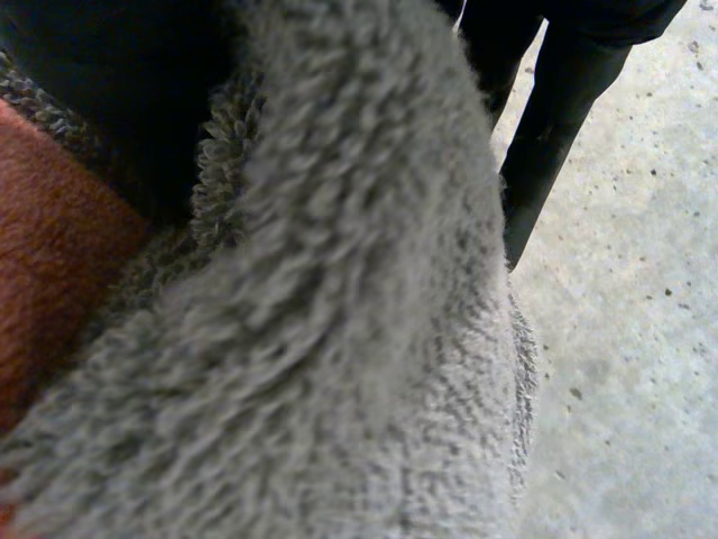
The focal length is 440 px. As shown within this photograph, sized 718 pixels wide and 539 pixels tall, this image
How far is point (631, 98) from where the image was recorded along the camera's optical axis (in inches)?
19.75

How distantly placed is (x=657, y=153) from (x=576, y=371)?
26.0cm

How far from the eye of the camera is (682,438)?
42.7 centimetres

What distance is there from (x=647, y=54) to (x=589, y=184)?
17.8cm

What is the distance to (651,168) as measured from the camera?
1.585 ft

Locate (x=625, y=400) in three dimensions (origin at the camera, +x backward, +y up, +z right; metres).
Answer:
(-0.440, -0.135, 0.271)

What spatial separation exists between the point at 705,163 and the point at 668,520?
369 mm

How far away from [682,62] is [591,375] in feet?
1.233

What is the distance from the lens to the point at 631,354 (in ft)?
1.469

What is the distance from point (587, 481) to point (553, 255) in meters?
0.228

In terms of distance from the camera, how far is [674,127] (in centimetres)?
48.9

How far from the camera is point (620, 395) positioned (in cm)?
44.1

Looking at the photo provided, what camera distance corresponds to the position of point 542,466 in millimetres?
436

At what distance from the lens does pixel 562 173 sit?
493 millimetres

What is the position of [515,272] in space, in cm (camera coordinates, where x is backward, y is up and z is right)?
(-47.8, -0.7, 17.4)

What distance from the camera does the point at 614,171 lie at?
0.487m

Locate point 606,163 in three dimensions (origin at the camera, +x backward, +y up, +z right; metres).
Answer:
(-0.490, 0.114, 0.281)

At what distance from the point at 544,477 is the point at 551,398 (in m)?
0.077
